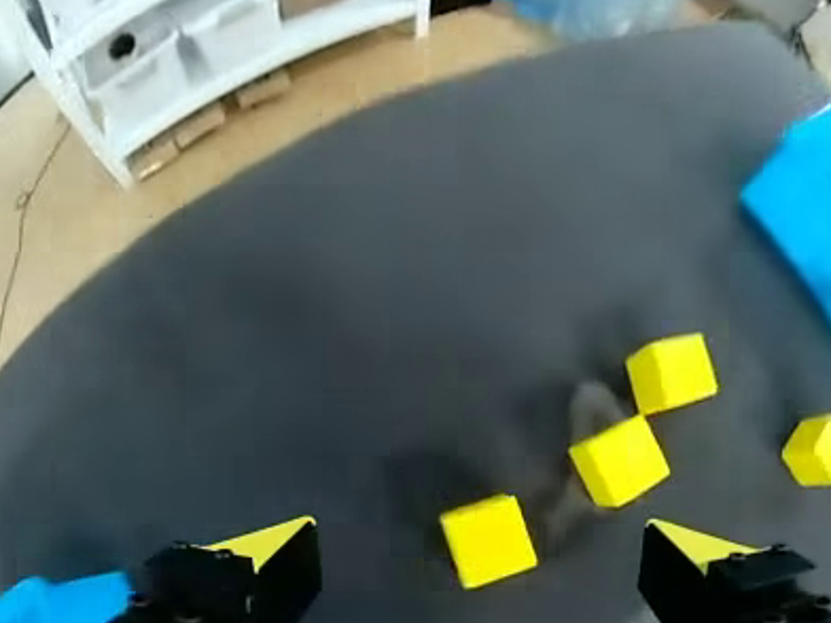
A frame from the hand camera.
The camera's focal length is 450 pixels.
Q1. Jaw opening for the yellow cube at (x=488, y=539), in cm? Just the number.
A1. 3.1

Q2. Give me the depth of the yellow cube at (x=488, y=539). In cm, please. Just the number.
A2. 16.4

